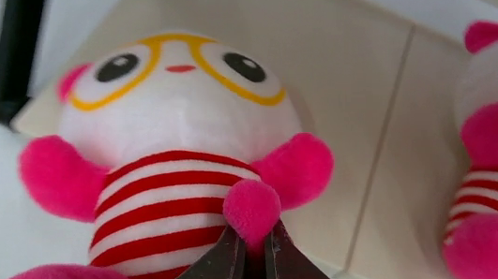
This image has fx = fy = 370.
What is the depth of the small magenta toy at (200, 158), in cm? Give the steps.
Real size ≈ 13.5 cm
Edges: (20, 163), (332, 156)
Apparent size = √((332 - 20)² + (163 - 156)²) = 312 px
Depth = focal length × real size / apparent size = 370 × 13.5 / 312 = 16.0 cm
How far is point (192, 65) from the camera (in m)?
0.18
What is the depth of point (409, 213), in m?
0.25
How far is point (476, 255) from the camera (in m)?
0.19
